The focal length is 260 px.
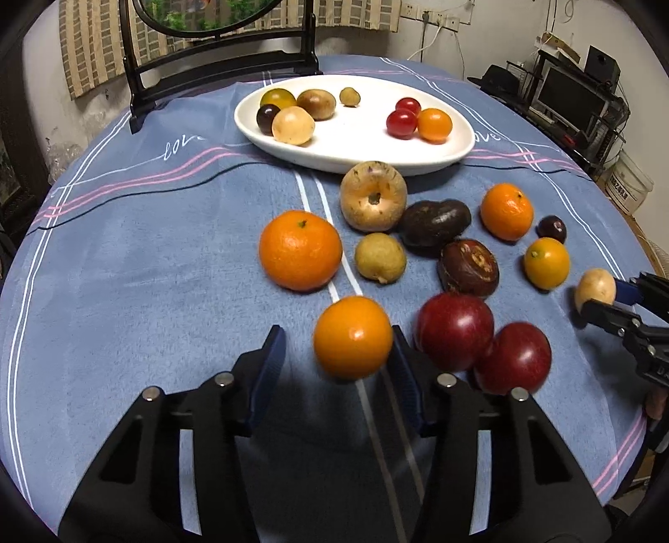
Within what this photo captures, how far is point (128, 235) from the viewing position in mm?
156

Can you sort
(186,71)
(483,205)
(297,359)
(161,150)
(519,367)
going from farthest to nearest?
(186,71), (161,150), (483,205), (297,359), (519,367)

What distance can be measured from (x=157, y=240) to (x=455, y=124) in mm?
319

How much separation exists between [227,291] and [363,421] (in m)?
0.10

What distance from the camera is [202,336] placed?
0.12 m

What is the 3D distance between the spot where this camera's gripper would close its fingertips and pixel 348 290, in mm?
25

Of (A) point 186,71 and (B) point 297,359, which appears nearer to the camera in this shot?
(B) point 297,359

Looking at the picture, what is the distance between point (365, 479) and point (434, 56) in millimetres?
1471

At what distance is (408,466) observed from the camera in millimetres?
87

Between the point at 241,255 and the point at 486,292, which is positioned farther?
the point at 241,255

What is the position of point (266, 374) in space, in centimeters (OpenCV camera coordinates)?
(-2.5, 4.0, 8.7)

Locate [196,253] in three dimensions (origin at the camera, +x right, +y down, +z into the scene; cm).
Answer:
(-9.0, -0.7, 15.1)

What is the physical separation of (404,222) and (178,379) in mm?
157

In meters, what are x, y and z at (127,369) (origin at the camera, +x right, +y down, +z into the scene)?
(-0.118, 0.060, 0.102)

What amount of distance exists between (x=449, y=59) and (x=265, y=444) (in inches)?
60.33

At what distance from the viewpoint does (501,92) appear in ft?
2.71

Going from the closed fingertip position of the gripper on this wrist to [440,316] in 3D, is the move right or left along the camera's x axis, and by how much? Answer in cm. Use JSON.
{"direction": "right", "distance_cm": 4.5}

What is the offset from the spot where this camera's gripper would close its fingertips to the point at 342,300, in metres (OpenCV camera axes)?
(0.004, -0.020, -0.021)

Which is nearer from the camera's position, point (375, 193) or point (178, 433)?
point (178, 433)

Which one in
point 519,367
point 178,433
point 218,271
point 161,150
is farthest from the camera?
point 161,150

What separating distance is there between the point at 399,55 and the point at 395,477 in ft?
4.50

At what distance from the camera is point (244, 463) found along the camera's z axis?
85mm

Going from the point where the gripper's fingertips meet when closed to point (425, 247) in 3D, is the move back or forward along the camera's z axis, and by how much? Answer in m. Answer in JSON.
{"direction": "forward", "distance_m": 0.034}

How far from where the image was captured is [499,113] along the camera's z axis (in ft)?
1.16

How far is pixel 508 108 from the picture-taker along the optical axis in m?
0.41

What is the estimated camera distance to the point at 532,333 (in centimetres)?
9.0

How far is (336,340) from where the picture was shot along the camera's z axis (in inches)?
3.86
